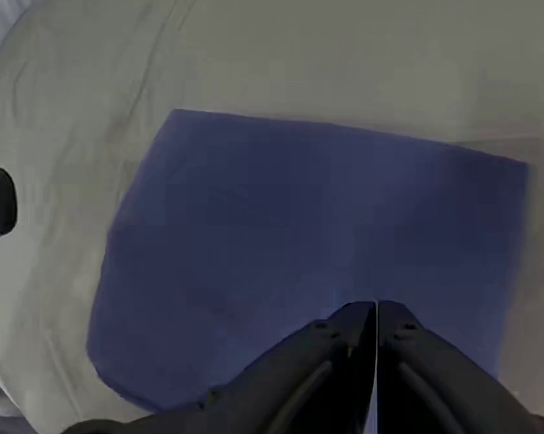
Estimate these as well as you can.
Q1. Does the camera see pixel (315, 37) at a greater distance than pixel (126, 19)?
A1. no

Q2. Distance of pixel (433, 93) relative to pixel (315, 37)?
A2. 11.1 cm

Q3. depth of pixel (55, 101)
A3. 43.7 cm

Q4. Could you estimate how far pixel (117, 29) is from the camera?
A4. 42.9 cm

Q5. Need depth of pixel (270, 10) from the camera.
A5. 30.0 cm

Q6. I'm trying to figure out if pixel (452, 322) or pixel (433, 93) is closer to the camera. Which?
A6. pixel (452, 322)

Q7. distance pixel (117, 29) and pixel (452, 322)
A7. 49.5 cm

